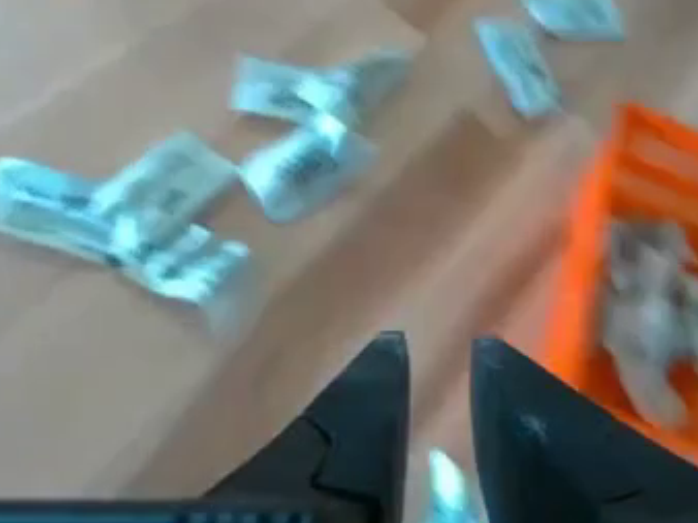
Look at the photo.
Input: How far past the fingertips, in the pointing direction, is the orange tray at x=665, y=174? In cm, please.
Output: 24.0cm
Input: Give the lateral move that would center the gripper on the orange tray. In cm, please.
Output: 13.3cm right
